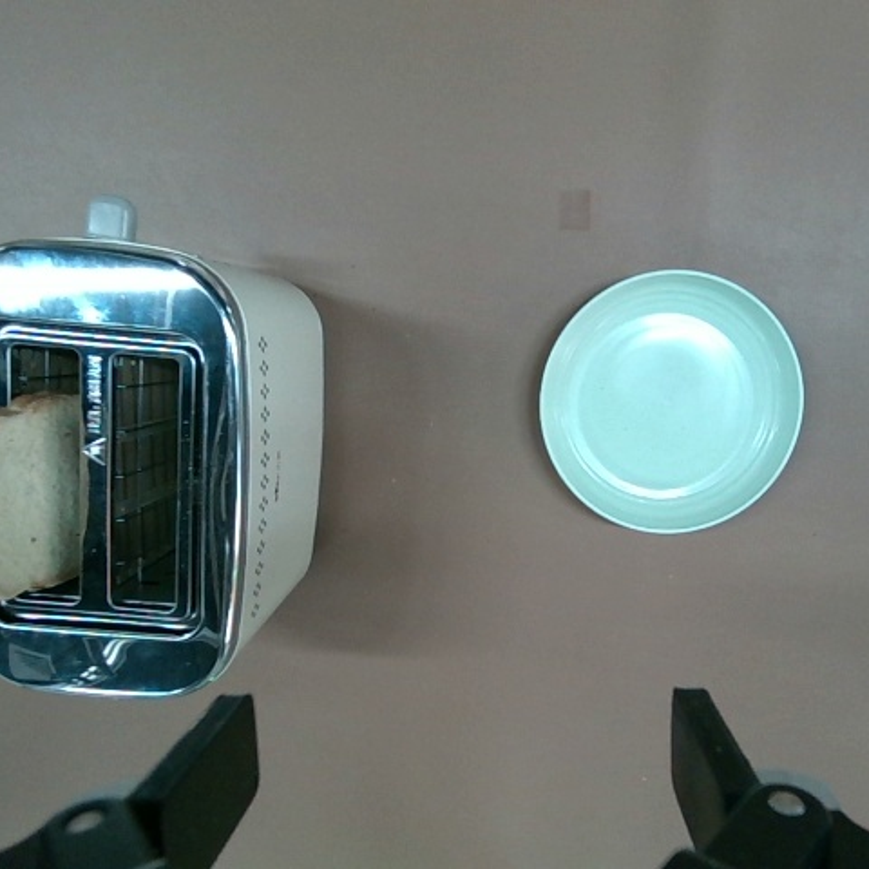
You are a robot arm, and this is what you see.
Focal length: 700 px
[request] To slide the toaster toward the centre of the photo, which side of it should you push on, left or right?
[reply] Left.
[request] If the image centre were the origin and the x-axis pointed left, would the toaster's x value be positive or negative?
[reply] Positive.
